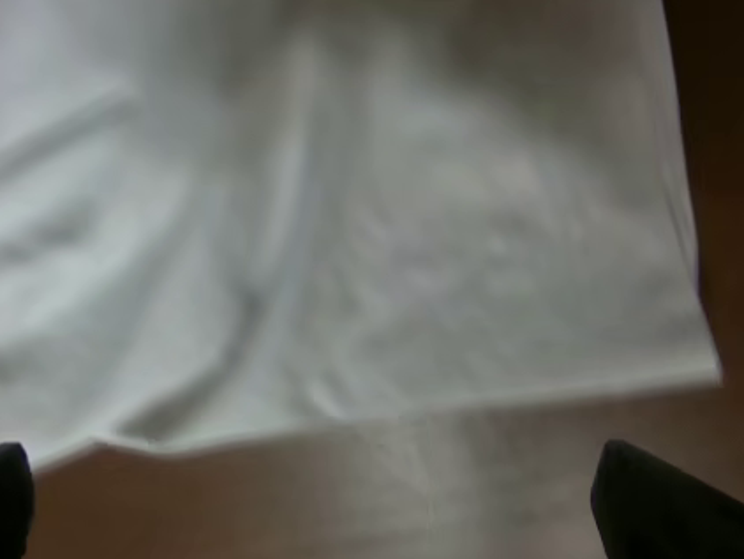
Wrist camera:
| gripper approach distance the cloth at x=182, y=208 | 3.9 in |
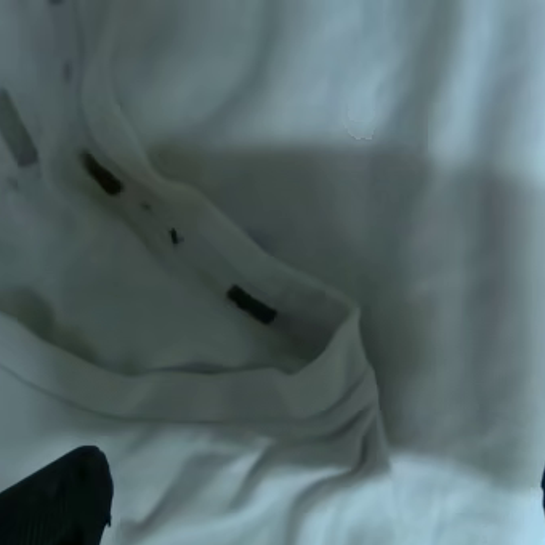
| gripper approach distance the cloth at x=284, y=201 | 2.8 in |
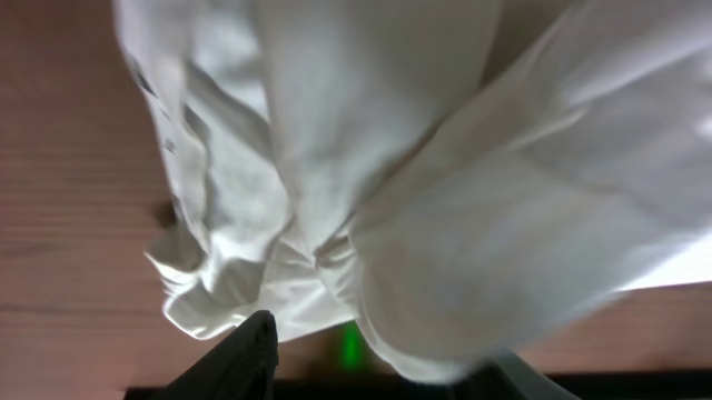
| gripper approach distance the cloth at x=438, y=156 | 1.8 in |
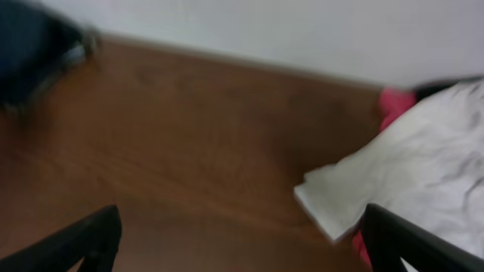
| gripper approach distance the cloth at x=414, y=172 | 10.5 in |
